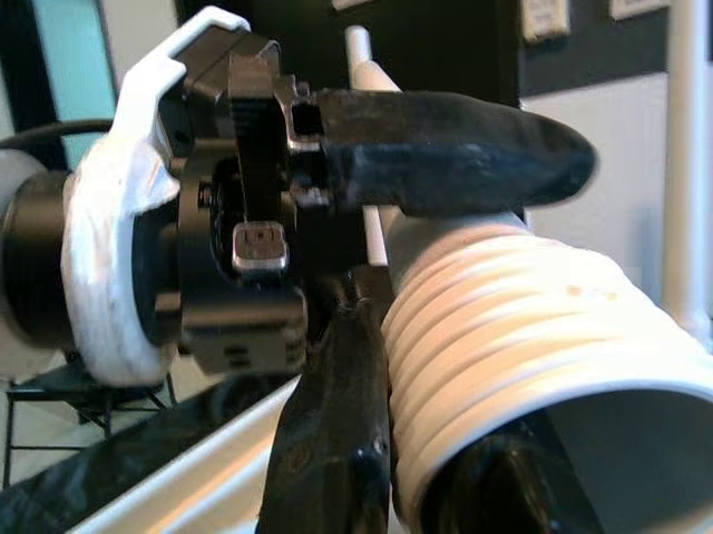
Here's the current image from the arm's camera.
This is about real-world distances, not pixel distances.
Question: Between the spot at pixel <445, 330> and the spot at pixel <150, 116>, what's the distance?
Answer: 9.6 centimeters

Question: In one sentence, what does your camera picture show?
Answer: It shows a black robotic gripper with its fingers at a white, ribbed, tube-like object in an indoor space.

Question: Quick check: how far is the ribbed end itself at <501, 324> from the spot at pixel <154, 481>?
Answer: 34.7 centimeters

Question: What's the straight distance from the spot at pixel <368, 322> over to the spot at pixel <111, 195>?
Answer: 5.6 centimeters

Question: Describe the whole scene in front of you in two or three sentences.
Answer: A black robotic gripper with a white bracket reaches in from the left, its dark fingers around a white, ribbed, hollow cylindrical object whose open end faces the camera. Below it are a pale, long object and a dark marbled surface. The blurry background has a dark panel, pale walls, a white vertical pole and a dark-framed stand or stool.

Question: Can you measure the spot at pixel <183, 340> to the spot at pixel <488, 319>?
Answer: 6.8 centimeters

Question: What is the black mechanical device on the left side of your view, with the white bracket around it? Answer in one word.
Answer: Gripper

